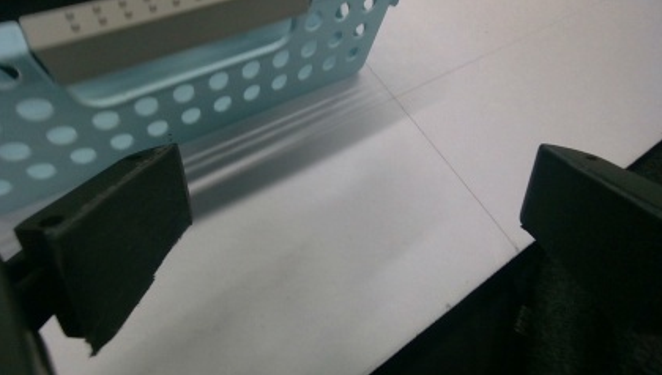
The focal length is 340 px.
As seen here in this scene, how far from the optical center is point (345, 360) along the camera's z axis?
0.139 m

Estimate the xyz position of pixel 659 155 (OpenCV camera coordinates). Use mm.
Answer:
(216, -21, 223)

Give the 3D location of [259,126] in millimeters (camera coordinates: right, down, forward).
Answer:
(-38, -32, 180)

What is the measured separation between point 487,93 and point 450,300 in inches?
5.29

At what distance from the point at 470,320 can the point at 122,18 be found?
0.564 feet

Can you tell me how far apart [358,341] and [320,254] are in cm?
4.0

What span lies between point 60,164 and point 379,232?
0.449 ft

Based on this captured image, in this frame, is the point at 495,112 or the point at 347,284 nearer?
the point at 347,284

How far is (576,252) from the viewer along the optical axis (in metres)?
0.072

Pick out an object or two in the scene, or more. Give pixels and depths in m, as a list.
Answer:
- basket wall (193, 85): 0.136 m

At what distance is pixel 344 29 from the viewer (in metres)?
0.160

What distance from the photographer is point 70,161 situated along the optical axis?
0.441ft

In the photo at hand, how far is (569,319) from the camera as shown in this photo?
0.532 feet

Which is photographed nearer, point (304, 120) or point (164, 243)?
point (164, 243)

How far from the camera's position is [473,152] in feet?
0.641

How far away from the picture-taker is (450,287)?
160 mm

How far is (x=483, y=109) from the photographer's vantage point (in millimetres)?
210

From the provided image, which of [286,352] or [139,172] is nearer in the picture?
[139,172]
